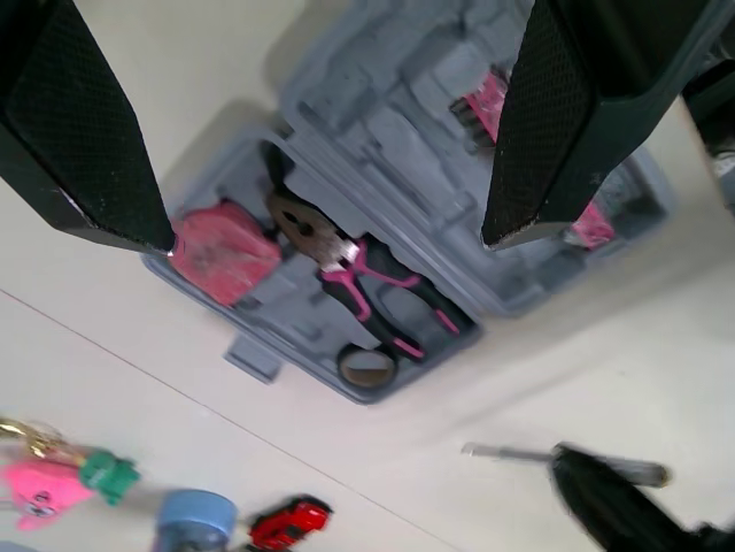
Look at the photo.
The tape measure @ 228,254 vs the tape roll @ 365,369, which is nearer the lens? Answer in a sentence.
Weighing the tape measure @ 228,254 against the tape roll @ 365,369 for camera distance, the nearer is the tape measure.
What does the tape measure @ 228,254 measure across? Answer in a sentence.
The width of the tape measure @ 228,254 is 5.9 centimetres.
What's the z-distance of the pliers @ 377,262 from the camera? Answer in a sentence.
The pliers @ 377,262 sits 27.3 centimetres from the camera.
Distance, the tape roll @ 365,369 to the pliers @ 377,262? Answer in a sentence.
The actual distance between the tape roll @ 365,369 and the pliers @ 377,262 is close to 10.5 centimetres.
